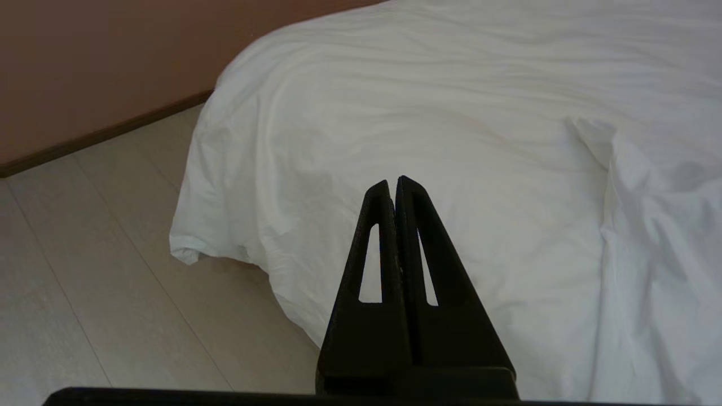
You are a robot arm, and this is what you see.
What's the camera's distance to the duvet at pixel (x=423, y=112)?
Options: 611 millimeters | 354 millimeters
611 millimeters
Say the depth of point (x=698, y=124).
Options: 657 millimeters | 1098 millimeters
657 millimeters
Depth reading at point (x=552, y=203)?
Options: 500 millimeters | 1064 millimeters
500 millimeters
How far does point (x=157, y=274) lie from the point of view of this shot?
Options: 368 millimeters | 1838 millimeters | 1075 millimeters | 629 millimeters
1075 millimeters
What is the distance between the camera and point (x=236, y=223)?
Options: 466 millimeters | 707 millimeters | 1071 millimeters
707 millimeters
